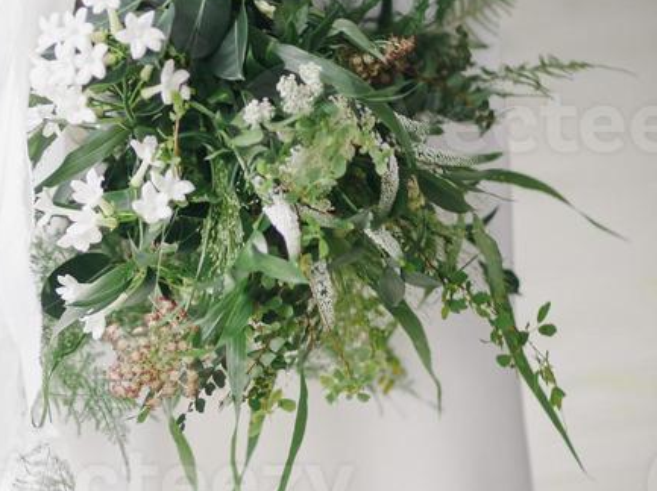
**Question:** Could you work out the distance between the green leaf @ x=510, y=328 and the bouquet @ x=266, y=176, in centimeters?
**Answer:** roughly 24.8 centimeters

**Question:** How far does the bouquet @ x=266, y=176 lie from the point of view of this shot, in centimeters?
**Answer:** The camera is 154.6 centimeters from the bouquet @ x=266, y=176.

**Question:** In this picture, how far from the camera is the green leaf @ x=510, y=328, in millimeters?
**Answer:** Maybe 1656 millimeters.

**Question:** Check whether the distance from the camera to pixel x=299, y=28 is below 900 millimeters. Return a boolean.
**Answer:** false

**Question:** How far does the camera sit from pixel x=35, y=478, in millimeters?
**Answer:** About 1703 millimeters from the camera.

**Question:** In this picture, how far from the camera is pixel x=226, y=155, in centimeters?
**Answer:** It's about 160.3 centimeters away.

